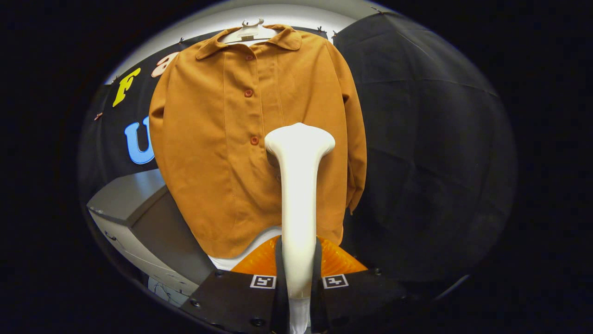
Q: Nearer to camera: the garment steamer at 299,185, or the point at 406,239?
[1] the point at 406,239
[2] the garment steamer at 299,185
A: [2] the garment steamer at 299,185
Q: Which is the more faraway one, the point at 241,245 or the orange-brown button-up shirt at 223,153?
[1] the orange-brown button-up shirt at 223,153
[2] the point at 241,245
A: [2] the point at 241,245
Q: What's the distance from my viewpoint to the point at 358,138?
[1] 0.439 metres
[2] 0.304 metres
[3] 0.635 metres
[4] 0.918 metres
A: [2] 0.304 metres
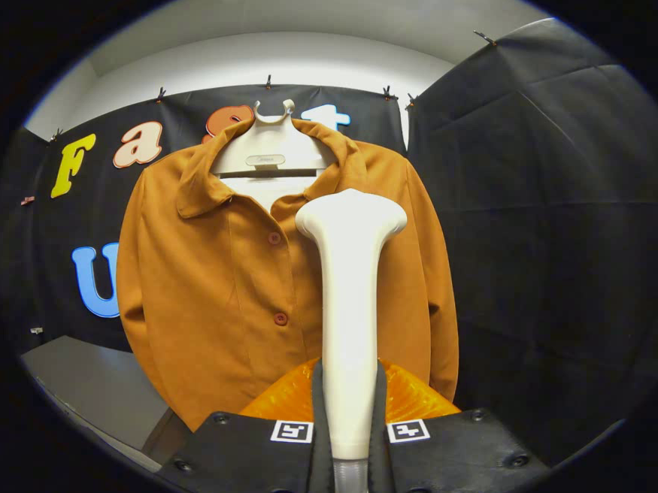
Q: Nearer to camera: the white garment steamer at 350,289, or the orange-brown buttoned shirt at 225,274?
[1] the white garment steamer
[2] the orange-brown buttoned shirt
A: [1] the white garment steamer
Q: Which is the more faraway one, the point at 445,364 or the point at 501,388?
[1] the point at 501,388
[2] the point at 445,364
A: [1] the point at 501,388
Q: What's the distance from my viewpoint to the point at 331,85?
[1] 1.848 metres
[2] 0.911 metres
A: [2] 0.911 metres
